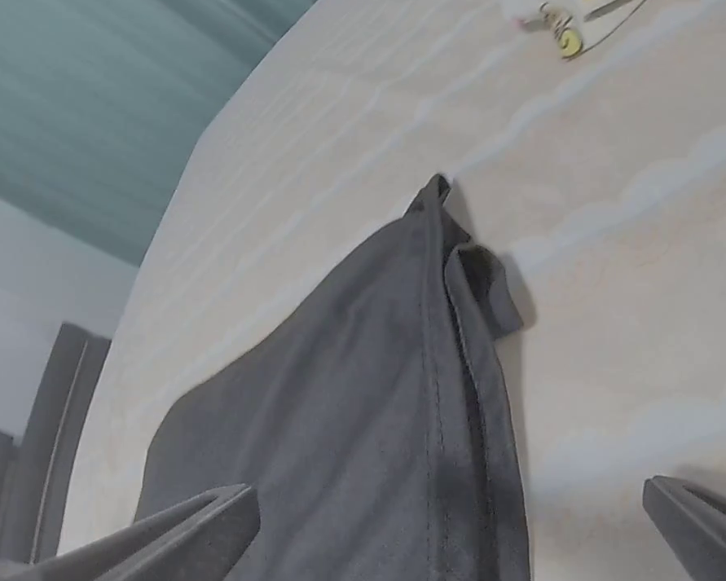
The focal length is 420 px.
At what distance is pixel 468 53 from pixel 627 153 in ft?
0.552

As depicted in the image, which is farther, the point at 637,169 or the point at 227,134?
the point at 227,134

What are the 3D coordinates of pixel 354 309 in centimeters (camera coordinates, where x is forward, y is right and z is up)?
(20.1, -0.4, -0.9)

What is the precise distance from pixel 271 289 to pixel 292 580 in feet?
0.697

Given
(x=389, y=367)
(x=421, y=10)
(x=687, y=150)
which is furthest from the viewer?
(x=421, y=10)

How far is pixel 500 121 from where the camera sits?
200mm

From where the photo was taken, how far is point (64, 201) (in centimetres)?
201.1

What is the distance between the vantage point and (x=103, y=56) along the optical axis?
1447mm

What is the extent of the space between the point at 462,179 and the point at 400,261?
0.182 feet

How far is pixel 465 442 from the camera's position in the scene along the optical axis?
0.421ft

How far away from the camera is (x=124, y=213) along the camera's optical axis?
2.100 metres

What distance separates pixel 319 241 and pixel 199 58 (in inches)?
62.52

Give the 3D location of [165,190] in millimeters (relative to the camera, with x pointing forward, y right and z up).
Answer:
(1999, -979, 480)

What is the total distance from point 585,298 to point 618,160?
2.27 inches

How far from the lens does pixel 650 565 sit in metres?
0.080

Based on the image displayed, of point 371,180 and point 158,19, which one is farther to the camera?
point 158,19

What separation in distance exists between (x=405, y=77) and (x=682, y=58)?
0.223 metres

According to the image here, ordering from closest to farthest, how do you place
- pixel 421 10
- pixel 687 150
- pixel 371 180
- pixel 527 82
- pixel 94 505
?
pixel 687 150 < pixel 527 82 < pixel 371 180 < pixel 421 10 < pixel 94 505

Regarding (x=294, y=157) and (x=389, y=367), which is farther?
(x=294, y=157)

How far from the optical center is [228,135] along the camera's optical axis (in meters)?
0.867

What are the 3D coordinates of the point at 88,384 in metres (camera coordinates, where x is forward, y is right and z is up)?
(2.013, -1.427, -0.476)

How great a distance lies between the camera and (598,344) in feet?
0.387

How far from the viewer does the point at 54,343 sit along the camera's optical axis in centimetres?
199.0
